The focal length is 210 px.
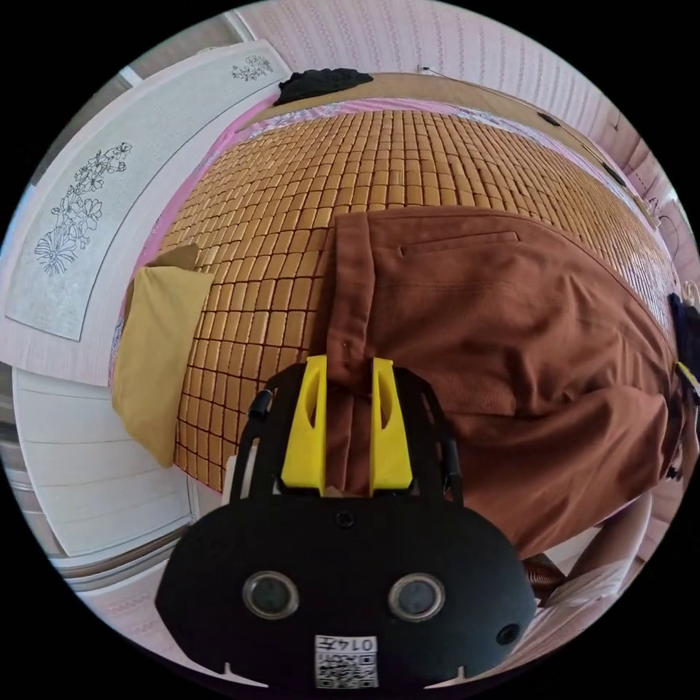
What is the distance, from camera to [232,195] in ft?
1.014

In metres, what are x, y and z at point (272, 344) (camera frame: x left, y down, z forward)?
(0.093, -0.015, 0.229)

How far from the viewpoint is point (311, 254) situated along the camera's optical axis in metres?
0.240

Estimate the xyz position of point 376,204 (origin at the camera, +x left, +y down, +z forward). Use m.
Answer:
(-0.035, -0.213, 0.239)

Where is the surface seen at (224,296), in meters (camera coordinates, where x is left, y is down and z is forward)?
(0.186, -0.088, 0.258)

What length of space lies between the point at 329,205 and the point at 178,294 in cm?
26.3

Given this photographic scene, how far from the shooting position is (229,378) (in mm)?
235

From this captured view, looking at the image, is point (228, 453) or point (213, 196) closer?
point (228, 453)

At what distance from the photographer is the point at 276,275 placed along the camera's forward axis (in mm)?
244

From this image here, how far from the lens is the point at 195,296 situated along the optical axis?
9.56 inches

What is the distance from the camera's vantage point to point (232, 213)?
294 millimetres

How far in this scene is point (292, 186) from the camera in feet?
0.907

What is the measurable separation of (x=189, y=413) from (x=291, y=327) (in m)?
0.208

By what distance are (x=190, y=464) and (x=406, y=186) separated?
53.4 cm

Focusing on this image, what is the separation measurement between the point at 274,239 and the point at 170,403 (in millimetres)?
291

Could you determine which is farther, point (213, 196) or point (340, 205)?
point (213, 196)

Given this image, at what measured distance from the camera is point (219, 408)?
233mm

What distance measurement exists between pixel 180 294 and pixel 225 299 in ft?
0.261

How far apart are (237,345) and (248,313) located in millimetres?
43

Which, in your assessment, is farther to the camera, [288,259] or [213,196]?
[213,196]

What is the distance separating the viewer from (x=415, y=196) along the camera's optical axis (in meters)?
0.231
